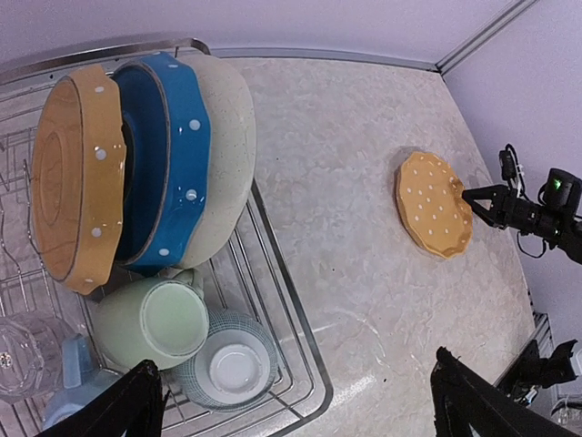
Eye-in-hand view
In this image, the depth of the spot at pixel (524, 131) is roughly 62.1 cm.
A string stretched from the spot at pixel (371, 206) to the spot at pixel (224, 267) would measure 24.3 cm.
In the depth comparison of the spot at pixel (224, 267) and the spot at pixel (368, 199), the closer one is the spot at pixel (224, 267).
